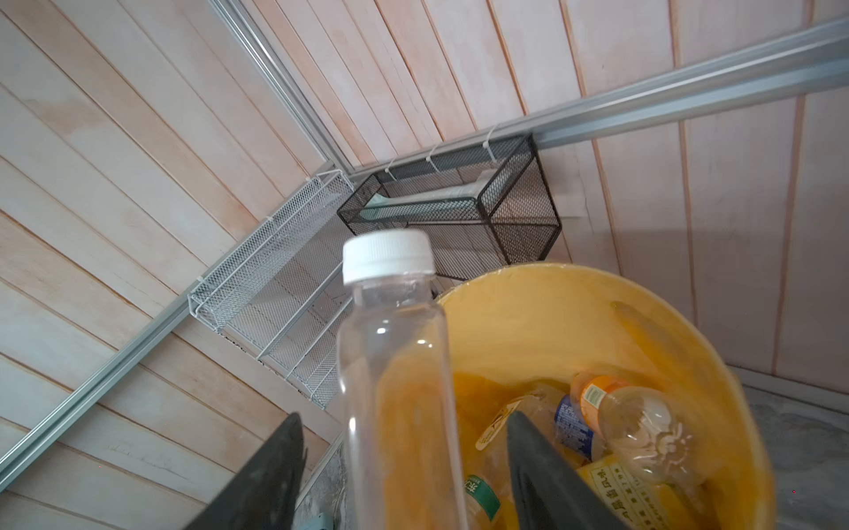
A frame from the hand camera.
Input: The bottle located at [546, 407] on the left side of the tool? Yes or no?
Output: No.
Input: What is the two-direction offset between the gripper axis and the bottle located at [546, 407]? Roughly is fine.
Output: 7 inches right, 8 inches down.
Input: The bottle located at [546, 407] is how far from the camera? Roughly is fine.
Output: 14 inches.
